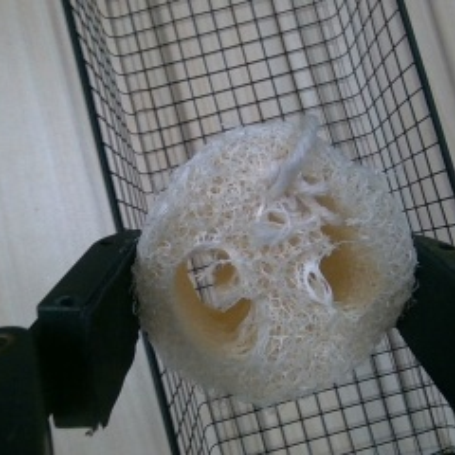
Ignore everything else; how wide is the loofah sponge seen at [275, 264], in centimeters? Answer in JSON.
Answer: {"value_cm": 5}
